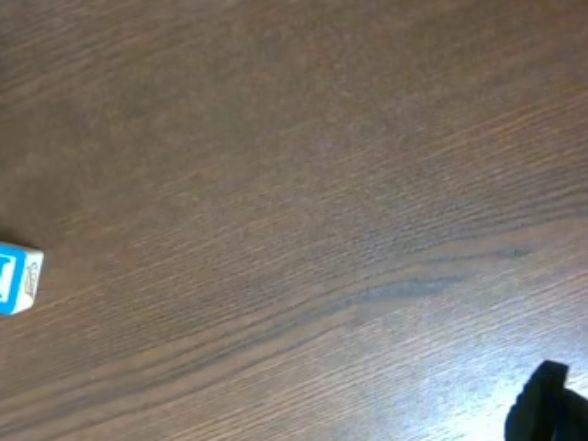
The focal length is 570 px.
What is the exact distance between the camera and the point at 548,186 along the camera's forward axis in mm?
326

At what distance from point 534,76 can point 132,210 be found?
0.737ft

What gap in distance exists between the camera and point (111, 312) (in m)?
0.282

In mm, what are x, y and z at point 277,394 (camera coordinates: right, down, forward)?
(-10, 89, 295)

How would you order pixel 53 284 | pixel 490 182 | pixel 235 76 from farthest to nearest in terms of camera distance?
pixel 490 182
pixel 235 76
pixel 53 284

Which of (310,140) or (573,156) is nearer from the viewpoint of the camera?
(310,140)

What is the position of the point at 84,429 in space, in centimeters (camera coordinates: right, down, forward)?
(-10.7, 10.8, 27.7)

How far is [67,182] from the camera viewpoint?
28.1 centimetres

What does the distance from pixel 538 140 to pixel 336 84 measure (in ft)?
0.361

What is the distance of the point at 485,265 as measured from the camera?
0.318 meters

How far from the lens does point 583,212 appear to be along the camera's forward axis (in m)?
0.329

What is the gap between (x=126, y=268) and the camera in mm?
284

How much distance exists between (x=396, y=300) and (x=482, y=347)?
0.050 m

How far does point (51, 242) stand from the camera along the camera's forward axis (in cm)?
27.8

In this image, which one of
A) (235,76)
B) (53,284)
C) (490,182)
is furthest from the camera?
(490,182)

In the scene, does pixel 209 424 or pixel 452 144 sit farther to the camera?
pixel 452 144

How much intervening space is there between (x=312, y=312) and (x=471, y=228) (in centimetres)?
9.4

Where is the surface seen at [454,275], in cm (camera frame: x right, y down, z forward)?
(8.1, 2.9, 31.5)

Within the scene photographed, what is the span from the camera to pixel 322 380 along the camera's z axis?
300 mm

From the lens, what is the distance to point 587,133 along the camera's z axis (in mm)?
331

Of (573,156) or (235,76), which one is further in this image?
(573,156)

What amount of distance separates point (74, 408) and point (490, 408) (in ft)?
0.703

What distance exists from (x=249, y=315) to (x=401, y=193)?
0.335ft
